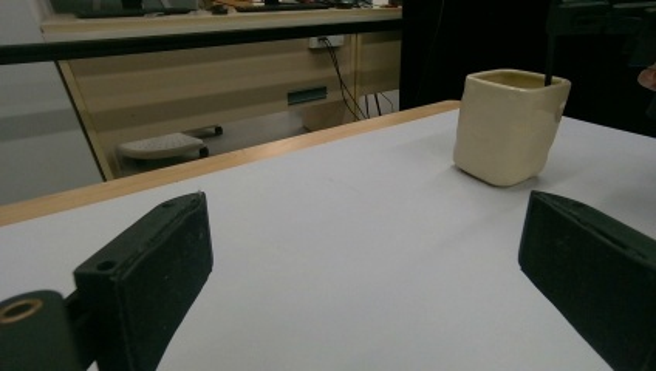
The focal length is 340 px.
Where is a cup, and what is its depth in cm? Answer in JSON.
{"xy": [511, 107], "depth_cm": 31.5}
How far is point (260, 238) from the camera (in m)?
0.294
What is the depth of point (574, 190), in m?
0.353
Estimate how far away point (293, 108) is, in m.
1.551
